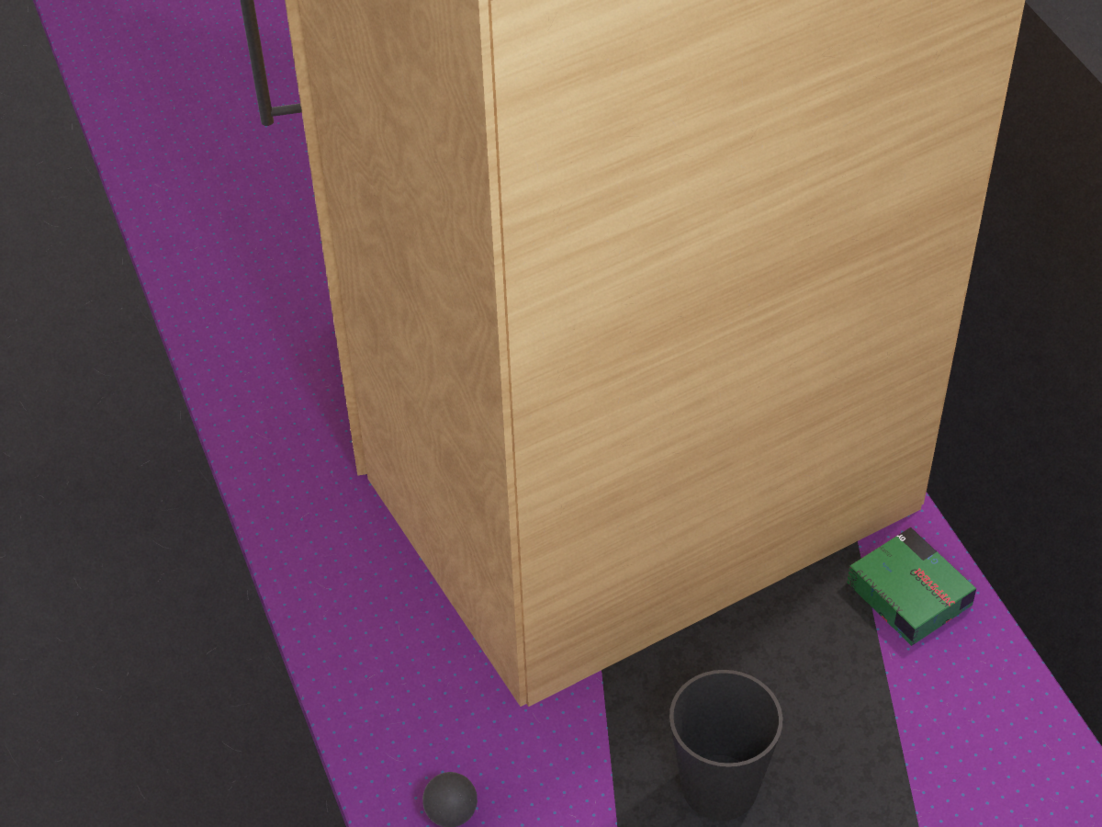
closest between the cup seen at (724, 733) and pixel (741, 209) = pixel (741, 209)
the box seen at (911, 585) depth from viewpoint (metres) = 1.64
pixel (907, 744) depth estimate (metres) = 1.57
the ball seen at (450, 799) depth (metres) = 1.50
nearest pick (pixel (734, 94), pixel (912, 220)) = pixel (734, 94)
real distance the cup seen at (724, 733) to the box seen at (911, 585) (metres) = 0.22
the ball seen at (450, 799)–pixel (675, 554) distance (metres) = 0.26
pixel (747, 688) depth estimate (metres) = 1.50
